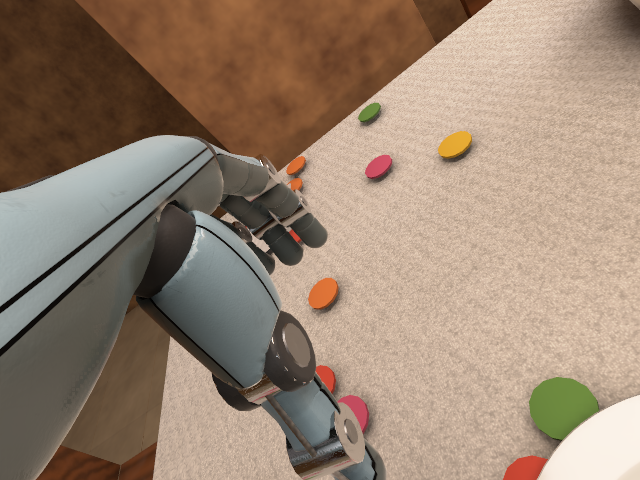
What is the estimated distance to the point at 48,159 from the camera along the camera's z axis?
221.8 cm

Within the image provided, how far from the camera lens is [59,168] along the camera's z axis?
2.256 m

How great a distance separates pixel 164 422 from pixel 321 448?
2.049 ft

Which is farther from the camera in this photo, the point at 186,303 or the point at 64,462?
the point at 64,462

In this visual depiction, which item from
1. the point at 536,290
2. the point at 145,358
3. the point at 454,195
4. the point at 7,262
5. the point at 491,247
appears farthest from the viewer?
the point at 145,358

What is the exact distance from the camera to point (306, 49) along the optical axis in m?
0.880

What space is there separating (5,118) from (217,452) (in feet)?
7.316

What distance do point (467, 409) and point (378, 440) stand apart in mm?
96

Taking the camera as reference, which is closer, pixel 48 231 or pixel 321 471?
pixel 48 231

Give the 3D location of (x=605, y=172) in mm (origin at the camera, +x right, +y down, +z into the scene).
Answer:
(303, -72, 452)

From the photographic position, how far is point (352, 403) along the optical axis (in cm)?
45.7

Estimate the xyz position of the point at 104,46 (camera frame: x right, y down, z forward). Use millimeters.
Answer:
(-994, -892, 1968)

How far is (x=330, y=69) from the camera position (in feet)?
2.993

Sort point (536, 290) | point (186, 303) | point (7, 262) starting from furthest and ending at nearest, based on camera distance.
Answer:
point (536, 290), point (186, 303), point (7, 262)

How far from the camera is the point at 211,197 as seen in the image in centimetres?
13.1

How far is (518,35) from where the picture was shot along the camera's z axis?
70.0 centimetres

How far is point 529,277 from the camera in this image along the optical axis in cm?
43.4

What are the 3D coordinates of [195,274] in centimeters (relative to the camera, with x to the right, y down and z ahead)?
(-3.0, 0.8, 10.3)

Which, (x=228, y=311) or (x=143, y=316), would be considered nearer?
(x=228, y=311)

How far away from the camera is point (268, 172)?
0.203 metres

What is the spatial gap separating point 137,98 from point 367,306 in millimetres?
2014

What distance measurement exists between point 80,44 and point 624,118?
2186 mm

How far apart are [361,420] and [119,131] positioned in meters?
2.197
